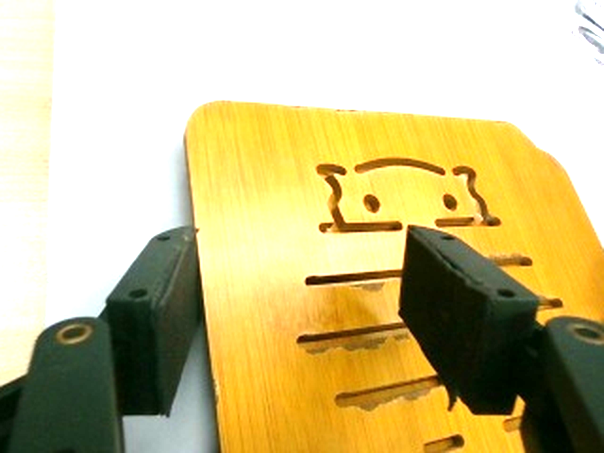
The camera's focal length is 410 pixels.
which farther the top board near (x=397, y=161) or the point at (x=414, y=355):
top board near (x=397, y=161)
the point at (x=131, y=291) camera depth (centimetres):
7
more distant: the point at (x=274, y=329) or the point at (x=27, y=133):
point at (x=27, y=133)
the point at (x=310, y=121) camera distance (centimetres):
13
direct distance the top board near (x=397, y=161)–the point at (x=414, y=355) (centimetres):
7
